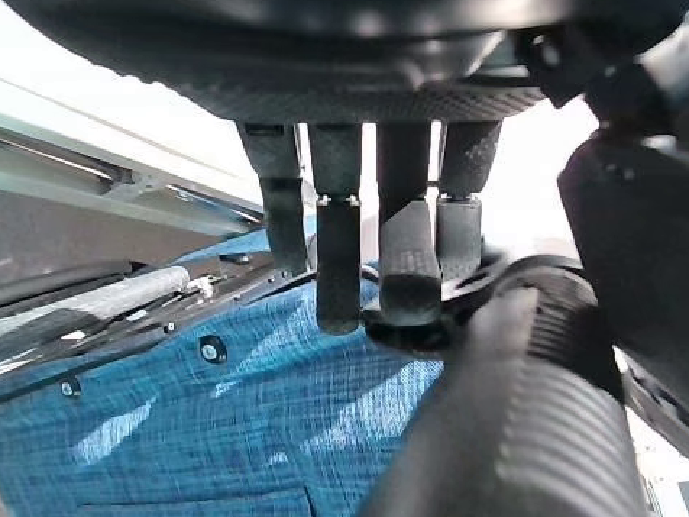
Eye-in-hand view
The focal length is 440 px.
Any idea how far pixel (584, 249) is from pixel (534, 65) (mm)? 33mm
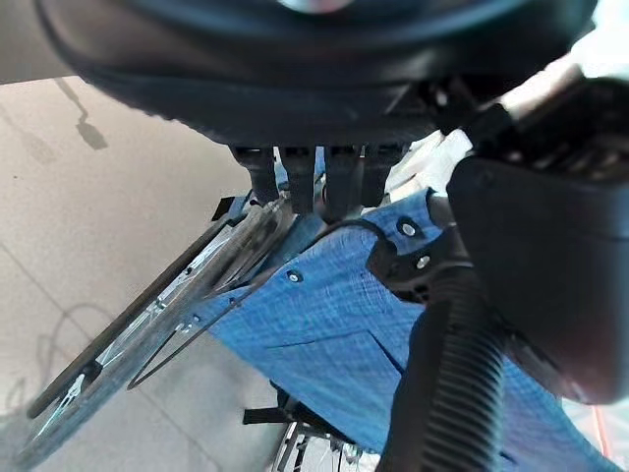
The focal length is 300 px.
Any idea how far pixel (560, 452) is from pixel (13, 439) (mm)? 723mm
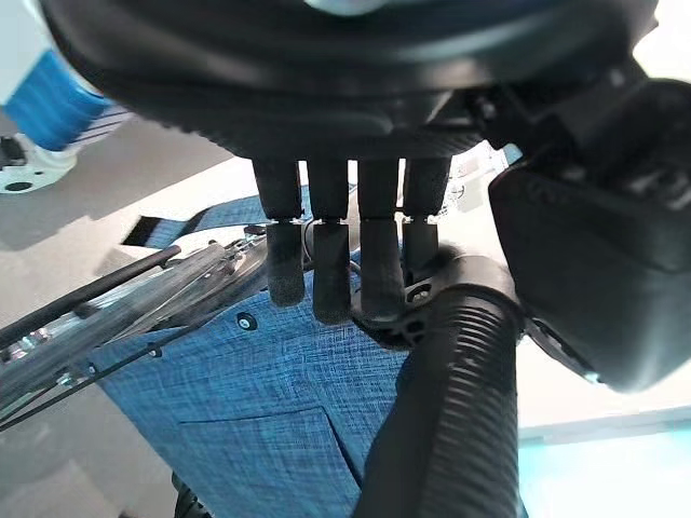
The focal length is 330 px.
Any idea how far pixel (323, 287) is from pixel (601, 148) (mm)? 97mm
